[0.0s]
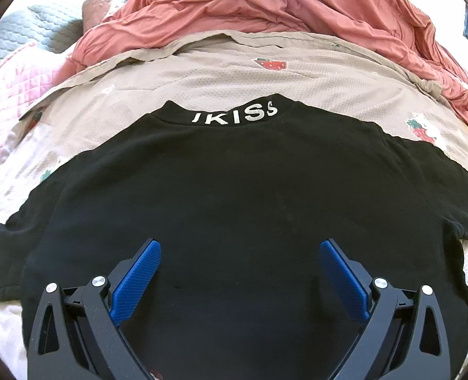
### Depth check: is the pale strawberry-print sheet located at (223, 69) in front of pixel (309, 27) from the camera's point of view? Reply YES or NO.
YES

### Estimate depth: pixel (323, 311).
Seen from the camera, pixel (323, 311) lies at a depth of 9.1 centimetres.

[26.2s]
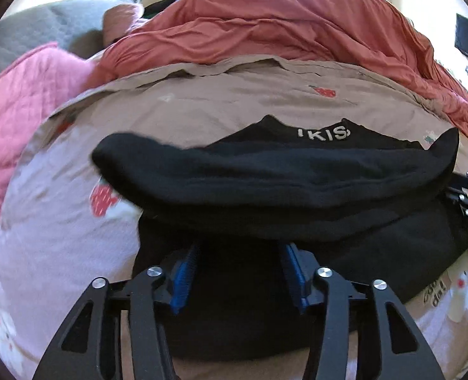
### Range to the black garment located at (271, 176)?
The black garment located at (271, 176) appears at a camera distance of 11.7 centimetres.

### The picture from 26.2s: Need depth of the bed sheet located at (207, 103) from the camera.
Relative to the camera, the bed sheet located at (207, 103) sits at a depth of 29.8 centimetres.

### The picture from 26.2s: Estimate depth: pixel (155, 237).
Relative to the camera, pixel (155, 237) sits at a depth of 12.6 centimetres.

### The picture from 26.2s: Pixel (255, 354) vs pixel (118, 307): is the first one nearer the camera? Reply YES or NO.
NO

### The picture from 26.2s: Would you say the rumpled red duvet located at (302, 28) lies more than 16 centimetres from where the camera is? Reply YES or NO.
YES

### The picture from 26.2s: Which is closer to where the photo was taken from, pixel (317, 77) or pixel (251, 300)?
Between pixel (317, 77) and pixel (251, 300), the lens is nearest to pixel (251, 300).

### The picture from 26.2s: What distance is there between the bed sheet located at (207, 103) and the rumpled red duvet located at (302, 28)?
The distance separating the bed sheet located at (207, 103) and the rumpled red duvet located at (302, 28) is roughly 41.3 centimetres.

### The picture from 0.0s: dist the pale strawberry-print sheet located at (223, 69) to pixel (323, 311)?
The pale strawberry-print sheet located at (223, 69) and pixel (323, 311) are 32.0 centimetres apart.

